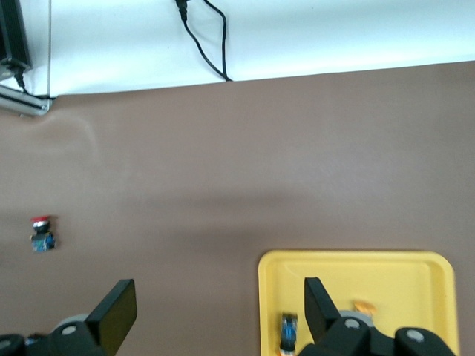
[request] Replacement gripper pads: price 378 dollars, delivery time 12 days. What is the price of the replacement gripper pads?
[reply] The replacement gripper pads cost 378 dollars.
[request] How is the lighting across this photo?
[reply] The strip along the top is very bright, while the brown surface below is more dimly and evenly lit.
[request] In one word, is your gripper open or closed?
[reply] Open
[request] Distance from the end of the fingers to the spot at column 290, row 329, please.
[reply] About 43.5 centimetres.
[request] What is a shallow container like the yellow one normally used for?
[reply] Holding or carrying items
